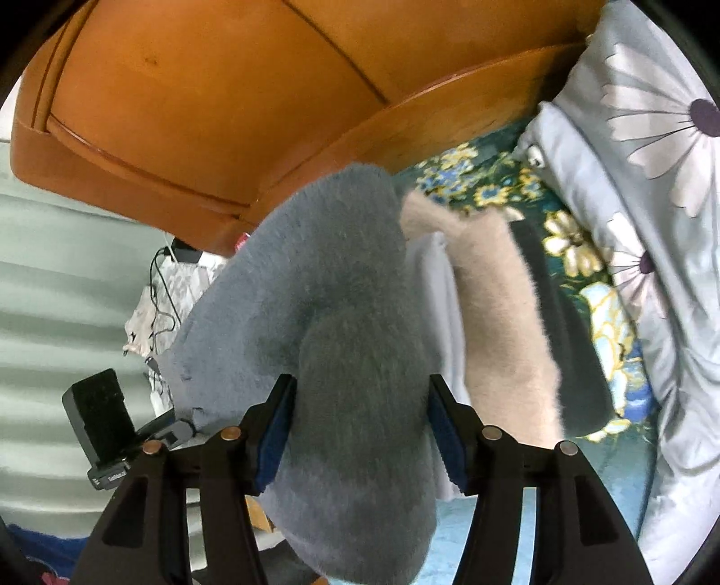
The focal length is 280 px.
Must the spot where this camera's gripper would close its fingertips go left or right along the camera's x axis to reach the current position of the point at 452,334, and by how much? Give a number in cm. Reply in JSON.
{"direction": "right", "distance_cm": 4.5}

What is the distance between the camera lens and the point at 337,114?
25.2 cm

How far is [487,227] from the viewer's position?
0.157 metres

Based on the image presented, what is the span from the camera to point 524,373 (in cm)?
11.8

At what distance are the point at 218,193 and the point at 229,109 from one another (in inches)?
5.46

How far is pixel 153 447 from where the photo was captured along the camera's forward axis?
62 mm

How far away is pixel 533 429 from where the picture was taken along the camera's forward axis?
112mm

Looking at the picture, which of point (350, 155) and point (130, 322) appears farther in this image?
point (130, 322)

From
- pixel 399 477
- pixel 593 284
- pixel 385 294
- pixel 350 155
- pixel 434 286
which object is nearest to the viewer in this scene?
pixel 399 477

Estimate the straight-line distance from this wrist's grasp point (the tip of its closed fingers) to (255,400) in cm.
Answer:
6.1

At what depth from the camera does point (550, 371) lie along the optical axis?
119 millimetres

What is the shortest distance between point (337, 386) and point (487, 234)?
12.7cm

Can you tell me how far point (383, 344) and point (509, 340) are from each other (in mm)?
70

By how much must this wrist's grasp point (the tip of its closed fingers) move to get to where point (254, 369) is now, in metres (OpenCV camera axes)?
(-0.056, -0.004, 0.006)

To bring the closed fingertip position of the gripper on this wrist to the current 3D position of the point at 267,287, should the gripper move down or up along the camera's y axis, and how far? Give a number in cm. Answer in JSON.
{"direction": "up", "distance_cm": 4.7}

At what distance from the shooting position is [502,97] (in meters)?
0.238

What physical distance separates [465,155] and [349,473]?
0.384 meters

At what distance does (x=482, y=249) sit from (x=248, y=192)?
32.4 cm

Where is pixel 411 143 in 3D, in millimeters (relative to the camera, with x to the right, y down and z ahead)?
(70, -220, 317)

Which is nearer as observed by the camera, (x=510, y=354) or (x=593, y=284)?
(x=510, y=354)

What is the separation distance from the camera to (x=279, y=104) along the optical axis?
0.711ft

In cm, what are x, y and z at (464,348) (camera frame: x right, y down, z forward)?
(5.4, 2.1, 13.5)

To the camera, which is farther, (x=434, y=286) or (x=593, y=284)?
(x=593, y=284)

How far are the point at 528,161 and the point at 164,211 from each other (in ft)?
1.647

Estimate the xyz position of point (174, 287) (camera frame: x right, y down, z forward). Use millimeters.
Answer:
(-491, -55, 617)

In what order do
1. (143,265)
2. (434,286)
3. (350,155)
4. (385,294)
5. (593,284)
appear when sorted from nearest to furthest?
(385,294) → (434,286) → (593,284) → (350,155) → (143,265)

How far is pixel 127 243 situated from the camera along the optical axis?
1.697 feet
